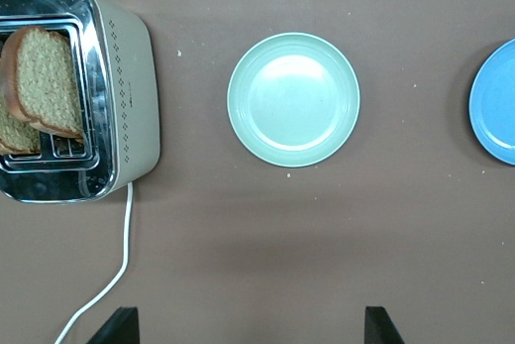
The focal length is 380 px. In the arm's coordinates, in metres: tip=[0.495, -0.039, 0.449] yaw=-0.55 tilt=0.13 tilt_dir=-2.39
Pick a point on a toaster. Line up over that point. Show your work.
Toaster: pixel (122, 86)
Going straight down, the gripper lands at: (280, 149)
Error right in the image: about -0.185 m
Error up in the image: about 0.099 m
Image right, in the arm's axes = (cos(yaw), sin(yaw)) = (cos(-0.55), sin(-0.55)) = (0.853, -0.523)
Image up, in the arm's axes = (-sin(yaw), cos(yaw)) = (0.523, 0.853)
Move = error right * image right + error up * image up = -0.185 * (0.853, -0.523) + 0.099 * (0.523, 0.853) = (-0.106, 0.181) m
Goal = tip + move = (0.495, -0.039) + (-0.106, 0.181) = (0.389, 0.142) m
Length of the move = sqrt((-0.106)^2 + 0.181^2) = 0.210 m
Already lined up (within 0.02 m)? 0.210 >= 0.02, so no
